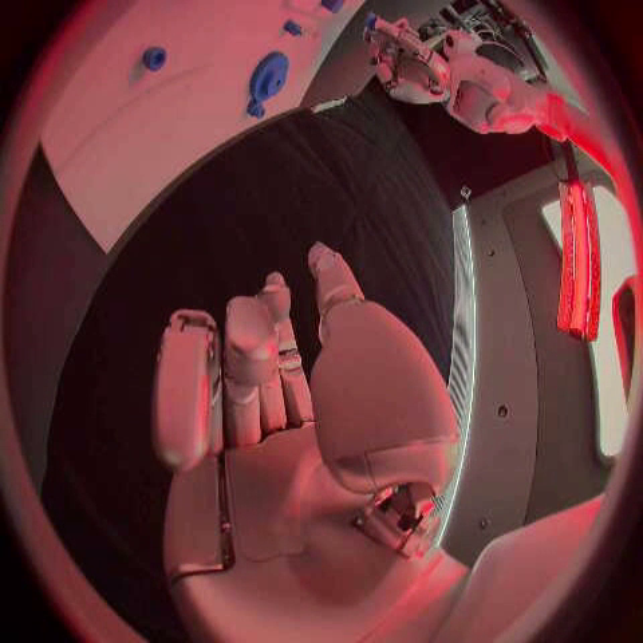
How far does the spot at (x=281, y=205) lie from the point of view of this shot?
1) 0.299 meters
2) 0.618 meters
2
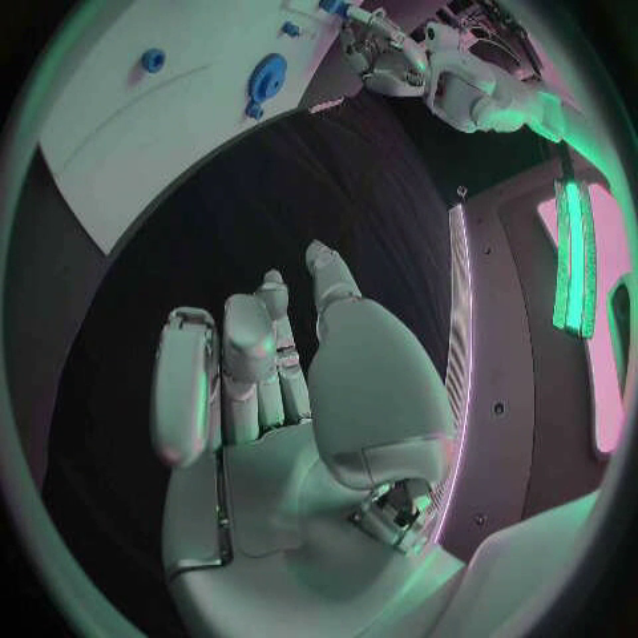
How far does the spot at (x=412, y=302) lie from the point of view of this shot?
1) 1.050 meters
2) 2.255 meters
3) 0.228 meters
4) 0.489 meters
1
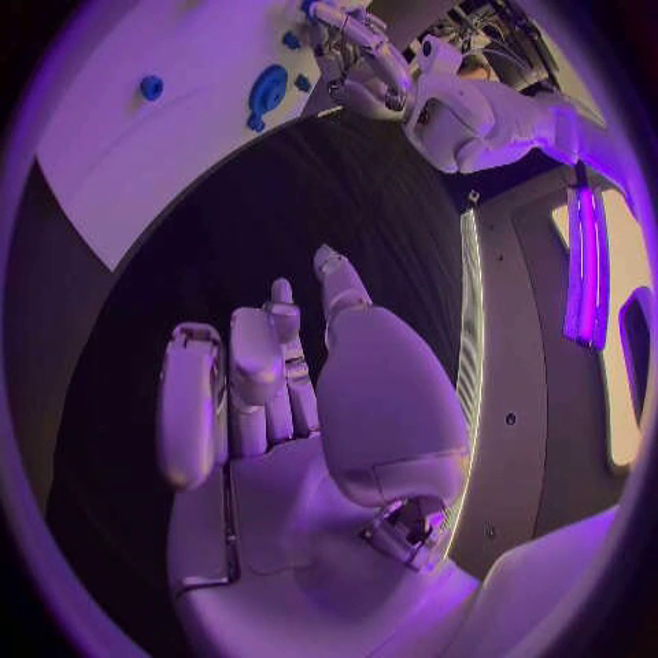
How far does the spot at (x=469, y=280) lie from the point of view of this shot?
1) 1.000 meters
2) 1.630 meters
2
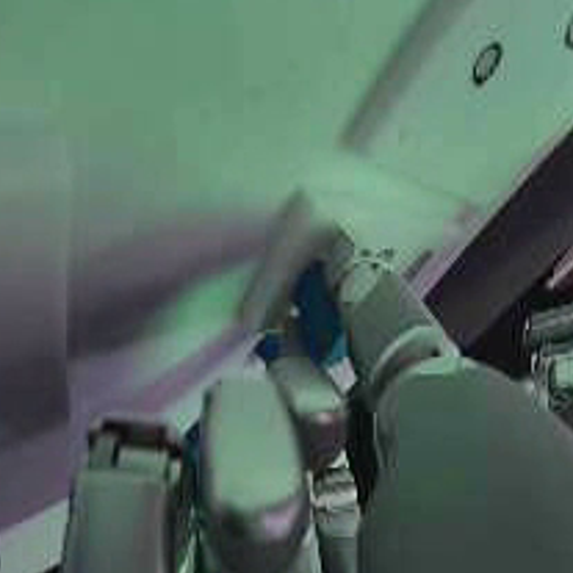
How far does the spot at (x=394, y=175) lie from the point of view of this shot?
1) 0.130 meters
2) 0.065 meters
1
